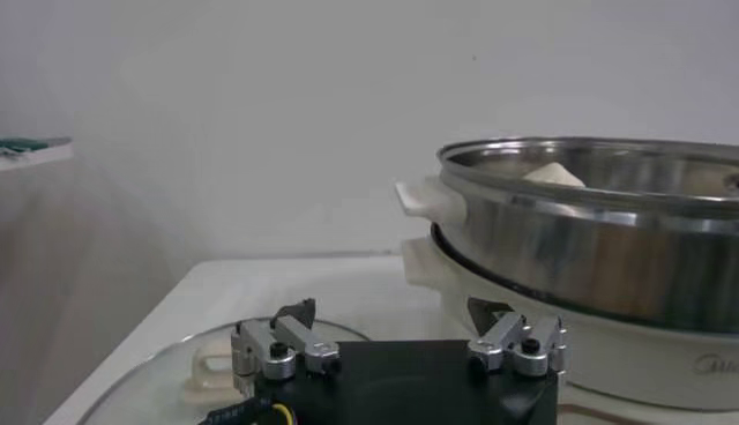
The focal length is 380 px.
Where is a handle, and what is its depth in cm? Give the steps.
Location: (432, 201)
Edge pixels: (400, 200), (464, 200)
Apparent size = 464 - 400 = 64 px
Real size ~ 4.9 cm
Depth = focal length * real size / apparent size = 380 * 4.9 / 64 = 29.1 cm
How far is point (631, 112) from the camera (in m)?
0.62
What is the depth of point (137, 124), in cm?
59.3
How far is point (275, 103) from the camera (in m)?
0.59
